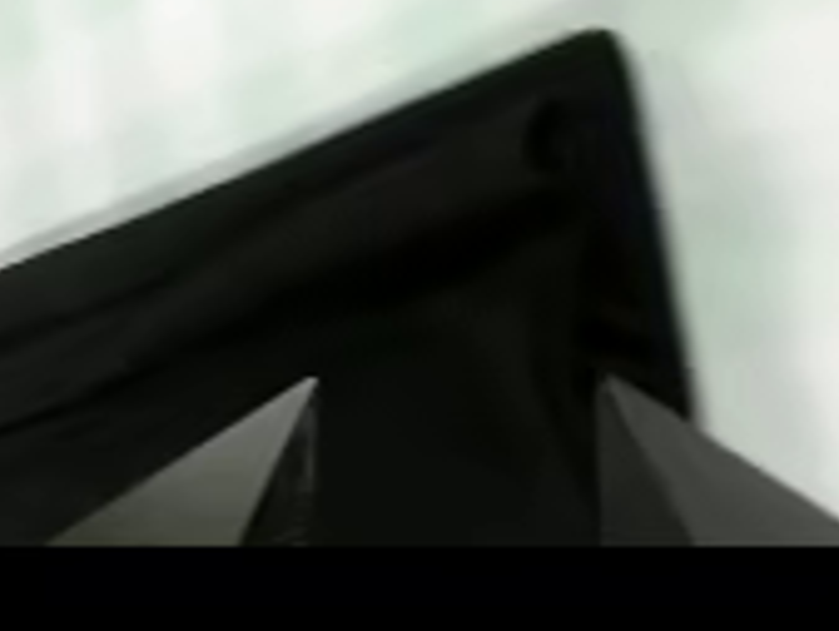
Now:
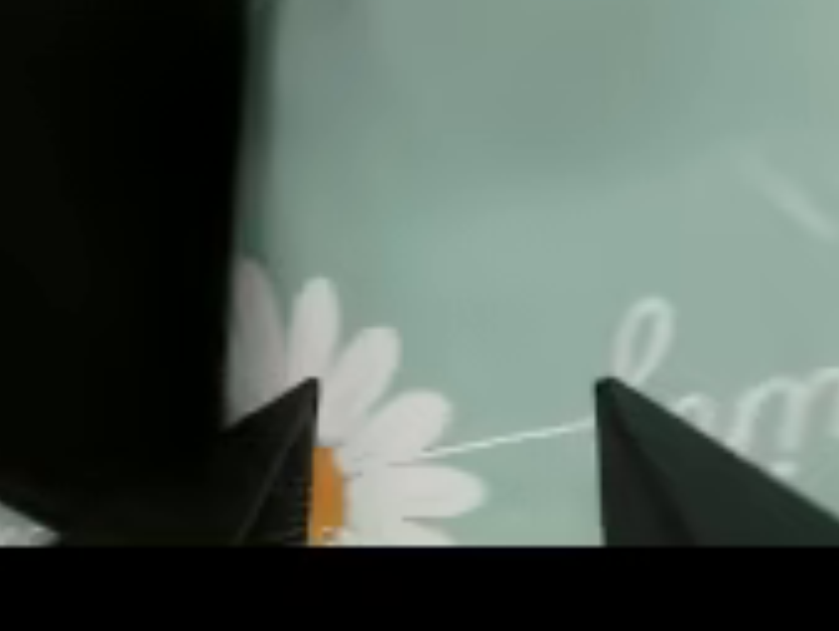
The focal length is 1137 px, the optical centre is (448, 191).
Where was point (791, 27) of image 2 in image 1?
out of view
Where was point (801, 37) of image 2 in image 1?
out of view
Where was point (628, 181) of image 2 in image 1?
out of view
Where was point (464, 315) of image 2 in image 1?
out of view
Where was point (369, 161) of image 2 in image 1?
out of view
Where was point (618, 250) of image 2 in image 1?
out of view
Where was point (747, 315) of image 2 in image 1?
out of view
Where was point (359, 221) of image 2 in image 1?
out of view
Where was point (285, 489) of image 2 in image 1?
on the gripper
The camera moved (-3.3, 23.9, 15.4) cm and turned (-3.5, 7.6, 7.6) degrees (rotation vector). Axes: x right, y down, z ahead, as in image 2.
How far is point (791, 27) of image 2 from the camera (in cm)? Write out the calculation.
In image 1: out of view, so can't triangulate
Depth by eye ≈ 21.6 cm
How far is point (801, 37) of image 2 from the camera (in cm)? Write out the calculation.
In image 1: out of view, so can't triangulate
Depth by eye ≈ 21.5 cm
